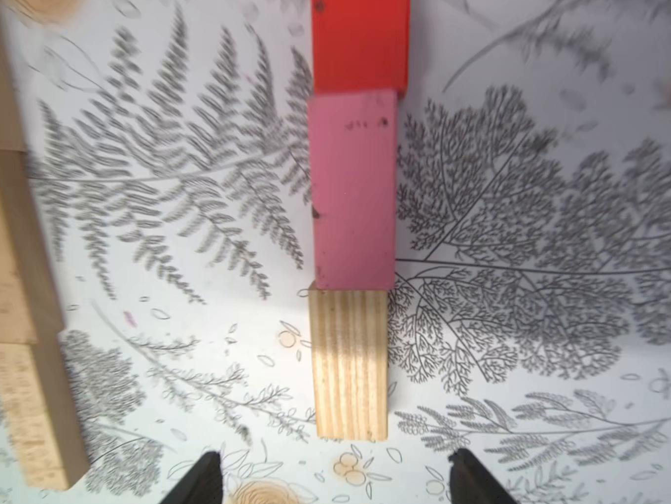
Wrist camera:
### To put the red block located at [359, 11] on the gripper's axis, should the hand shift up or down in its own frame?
It's up in the gripper's frame.

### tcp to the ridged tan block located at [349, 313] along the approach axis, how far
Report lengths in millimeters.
That'd be 44 millimeters.

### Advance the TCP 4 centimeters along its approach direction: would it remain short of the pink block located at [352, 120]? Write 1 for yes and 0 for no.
1

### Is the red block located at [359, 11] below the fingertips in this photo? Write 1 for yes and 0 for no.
0.

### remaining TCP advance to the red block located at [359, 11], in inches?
2.3 inches ahead.

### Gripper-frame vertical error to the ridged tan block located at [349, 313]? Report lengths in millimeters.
Shift 22 millimeters up.

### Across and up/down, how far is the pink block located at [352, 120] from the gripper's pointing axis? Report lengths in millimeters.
Go 5 millimeters right and 83 millimeters up.

